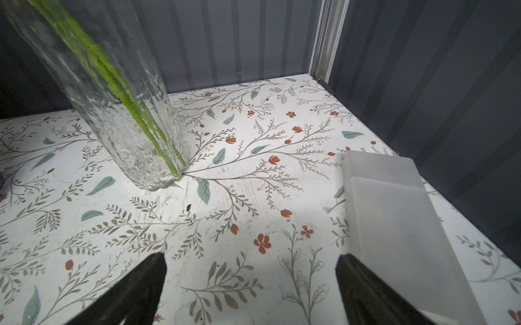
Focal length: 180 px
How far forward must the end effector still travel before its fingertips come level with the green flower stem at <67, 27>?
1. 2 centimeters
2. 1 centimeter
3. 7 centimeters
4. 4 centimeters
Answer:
3
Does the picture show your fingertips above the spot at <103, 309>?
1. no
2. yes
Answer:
2
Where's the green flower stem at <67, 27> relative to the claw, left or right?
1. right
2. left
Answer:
2
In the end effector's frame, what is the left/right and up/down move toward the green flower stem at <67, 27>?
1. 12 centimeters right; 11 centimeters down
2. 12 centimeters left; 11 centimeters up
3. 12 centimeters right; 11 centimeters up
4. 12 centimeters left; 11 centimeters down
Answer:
2
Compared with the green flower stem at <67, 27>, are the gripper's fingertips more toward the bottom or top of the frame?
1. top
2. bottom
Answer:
2
